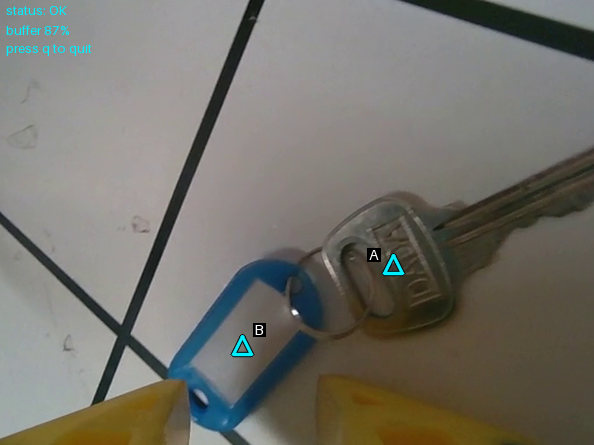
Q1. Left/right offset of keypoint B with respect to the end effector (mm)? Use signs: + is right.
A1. -2

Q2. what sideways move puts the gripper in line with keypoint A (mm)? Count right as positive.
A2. 26

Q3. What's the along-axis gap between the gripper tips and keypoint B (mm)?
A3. 13

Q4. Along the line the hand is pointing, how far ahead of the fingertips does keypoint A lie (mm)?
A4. 6

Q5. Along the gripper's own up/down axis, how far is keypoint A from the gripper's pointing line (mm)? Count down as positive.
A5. -29

